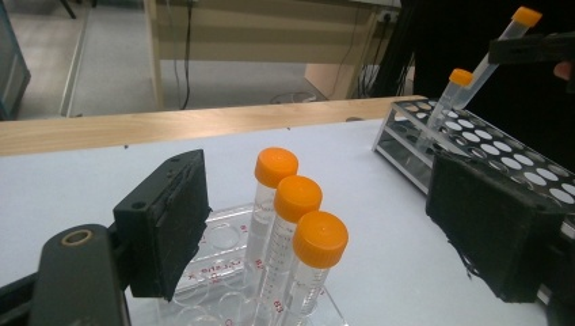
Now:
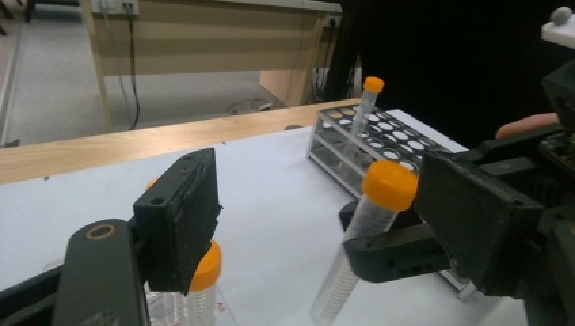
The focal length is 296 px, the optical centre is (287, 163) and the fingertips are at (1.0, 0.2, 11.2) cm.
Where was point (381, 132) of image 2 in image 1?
[462, 129]
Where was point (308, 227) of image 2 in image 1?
[378, 221]
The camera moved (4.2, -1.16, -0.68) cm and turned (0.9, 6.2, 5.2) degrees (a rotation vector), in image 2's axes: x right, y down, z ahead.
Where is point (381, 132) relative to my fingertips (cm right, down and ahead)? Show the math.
In image 1: (462, 129)
Lens distortion: small
With the camera's turn undone = (462, 129) rotated by (-0.9, -6.2, -5.2) degrees = (418, 122)
Disparity in x = 418 - 381 = 37 px
Pixels from centre = 418 - 287 = 131 px
Depth = (focal length * move right - pixels from centre * move ahead) / disparity = (296 * 4.2 - 131 * (-0.68)) / 37 = (1243.2 - (-89.08)) / 37 = 1332.28 / 37 = 36.0 cm
Right of the camera = (x - centre x) * depth / focal length = (381 - 287) * 36.0 / 296 = 11.4 cm
Down from the camera = (y - centre y) * depth / focal length = (132 - 163) * 36.0 / 296 = -3.8 cm
Offset = (right, down, depth) - fingertips = (11.4, -3.8, 36.0) - (1.0, 0.2, 11.2) = (10.4, -4.0, 24.8) cm
Would the fingertips close on that exact spot? no
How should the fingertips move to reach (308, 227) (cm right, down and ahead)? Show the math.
In image 1: (378, 221)
Lens distortion: small
With the camera's turn undone = (378, 221) rotated by (-0.9, -6.2, -5.2) degrees = (349, 217)
Disparity in x = 349 - 308 = 41 px
Pixels from centre = 349 - 287 = 62 px
Depth = (focal length * move right - pixels from centre * move ahead) / disparity = (296 * 4.2 - 62 * (-0.68)) / 41 = (1243.2 - (-42.16)) / 41 = 1285.36 / 41 = 31.4 cm
Right of the camera = (x - centre x) * depth / focal length = (308 - 287) * 31.4 / 296 = 2.2 cm
Down from the camera = (y - centre y) * depth / focal length = (227 - 163) * 31.4 / 296 = 6.8 cm
Offset = (right, down, depth) - fingertips = (2.2, 6.8, 31.4) - (1.0, 0.2, 11.2) = (1.2, 6.6, 20.2) cm
Would the fingertips close on that exact spot? no
